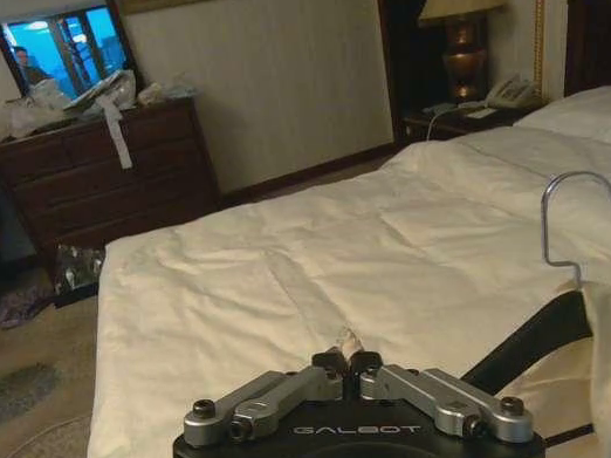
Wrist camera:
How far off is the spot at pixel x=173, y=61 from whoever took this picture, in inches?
126.6

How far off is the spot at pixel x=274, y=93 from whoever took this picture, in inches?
138.9

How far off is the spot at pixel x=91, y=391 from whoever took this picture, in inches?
73.9

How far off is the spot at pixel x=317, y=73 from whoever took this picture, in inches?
141.7

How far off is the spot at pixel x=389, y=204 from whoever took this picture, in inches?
57.1

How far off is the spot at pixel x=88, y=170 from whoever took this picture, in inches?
108.5

